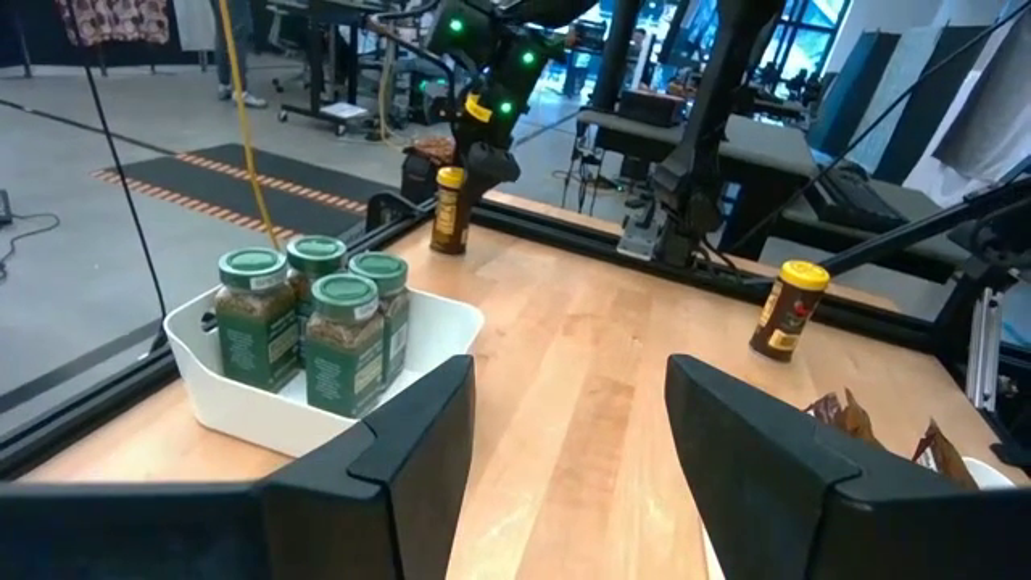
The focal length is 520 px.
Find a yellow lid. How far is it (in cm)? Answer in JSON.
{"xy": [803, 274], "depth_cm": 55.6}
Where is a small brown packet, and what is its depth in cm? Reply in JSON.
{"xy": [939, 458], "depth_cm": 30.0}
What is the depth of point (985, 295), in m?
0.62
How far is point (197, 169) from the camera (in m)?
3.12
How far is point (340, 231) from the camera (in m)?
2.72
